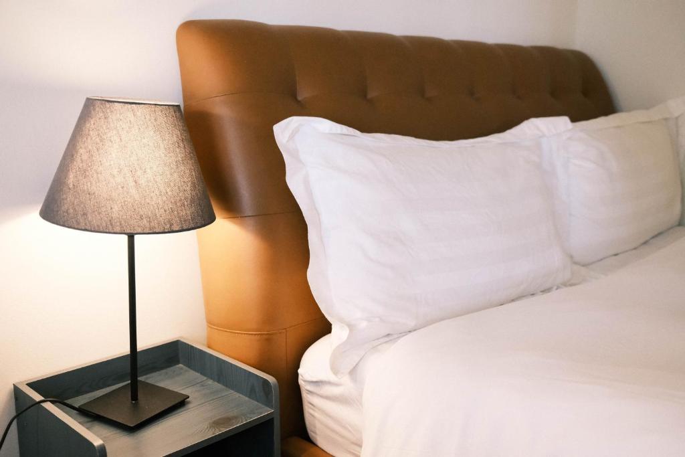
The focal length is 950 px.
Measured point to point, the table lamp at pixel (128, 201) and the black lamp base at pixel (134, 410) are 36 cm apart.
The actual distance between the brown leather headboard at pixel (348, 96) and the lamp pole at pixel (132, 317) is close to 64 cm.
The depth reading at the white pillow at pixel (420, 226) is 167 cm.
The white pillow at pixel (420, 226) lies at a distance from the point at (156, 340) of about 56 cm.
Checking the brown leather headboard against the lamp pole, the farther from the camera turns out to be the brown leather headboard.
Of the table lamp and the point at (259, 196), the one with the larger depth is the point at (259, 196).
